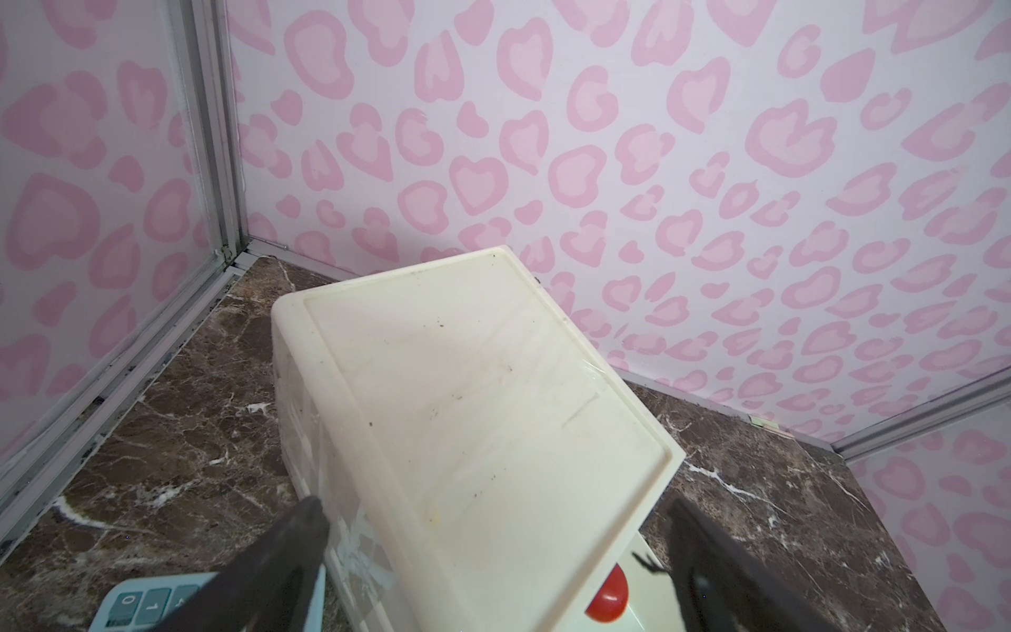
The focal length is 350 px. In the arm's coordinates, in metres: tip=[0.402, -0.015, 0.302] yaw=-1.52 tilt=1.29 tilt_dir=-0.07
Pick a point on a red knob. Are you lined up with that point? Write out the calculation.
Red knob: pixel (608, 604)
Going straight down, the gripper lands at: (428, 573)
Gap right in the picture ≈ 0.100 m
Gap up in the picture ≈ -0.002 m
Picture right, in the arm's axes = (cos(yaw), sin(yaw)) = (cos(-1.52), sin(-1.52)) = (0.051, -0.999)
Picture up, in the arm's axes = (-sin(yaw), cos(yaw)) = (0.999, 0.051)
Move = gap right × picture right + gap up × picture up = 0.100 × (0.051, -0.999) + (-0.002) × (0.999, 0.051) = (0.003, -0.100) m
Target = tip + move = (0.402, -0.015) + (0.003, -0.100) = (0.405, -0.115) m
Length of the move = √(0.003² + (-0.100)²) = 0.100 m
Lined up (within 0.02 m)? 0.100 ≥ 0.02, so no
